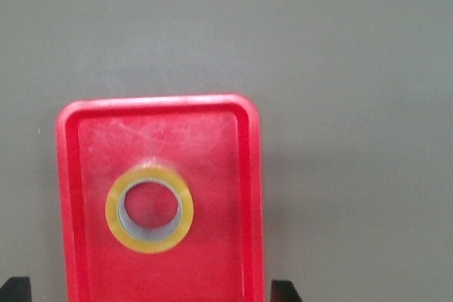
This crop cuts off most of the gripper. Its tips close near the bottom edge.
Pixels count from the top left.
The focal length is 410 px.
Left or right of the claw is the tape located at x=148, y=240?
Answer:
Left.
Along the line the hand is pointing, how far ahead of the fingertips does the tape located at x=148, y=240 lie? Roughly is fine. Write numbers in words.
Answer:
Fourteen inches.
